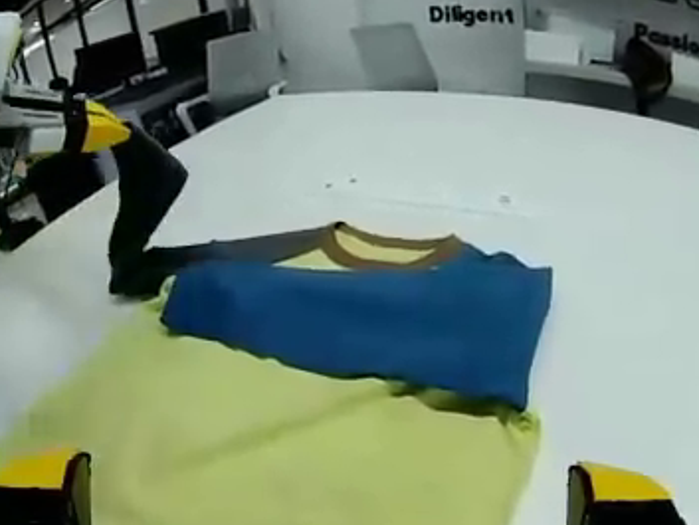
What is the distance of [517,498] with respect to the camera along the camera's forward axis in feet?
0.626

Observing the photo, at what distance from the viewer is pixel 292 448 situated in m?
0.234

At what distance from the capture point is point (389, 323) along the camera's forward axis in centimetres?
30.3

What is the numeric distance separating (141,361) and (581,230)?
0.447m

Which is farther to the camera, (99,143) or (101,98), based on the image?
(101,98)

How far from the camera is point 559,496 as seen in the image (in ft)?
0.613

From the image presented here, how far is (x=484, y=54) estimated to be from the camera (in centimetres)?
225.2

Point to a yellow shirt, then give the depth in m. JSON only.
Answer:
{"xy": [276, 512], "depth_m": 0.199}

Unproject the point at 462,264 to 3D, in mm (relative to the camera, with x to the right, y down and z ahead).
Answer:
(96, 1, 346)

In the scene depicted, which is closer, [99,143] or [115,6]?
[99,143]

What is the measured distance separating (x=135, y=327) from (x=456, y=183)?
1.347 ft

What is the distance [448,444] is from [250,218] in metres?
0.368

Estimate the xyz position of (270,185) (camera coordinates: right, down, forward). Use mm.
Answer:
(-112, -111, 582)

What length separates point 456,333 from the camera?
281 mm

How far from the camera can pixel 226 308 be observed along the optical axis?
1.091 feet

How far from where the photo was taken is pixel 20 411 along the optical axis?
0.866 feet

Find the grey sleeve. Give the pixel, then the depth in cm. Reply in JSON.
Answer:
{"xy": [143, 205], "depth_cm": 36.4}

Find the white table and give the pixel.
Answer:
(692, 333)

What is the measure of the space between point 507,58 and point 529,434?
2549 millimetres

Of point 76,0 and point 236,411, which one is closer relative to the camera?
point 236,411
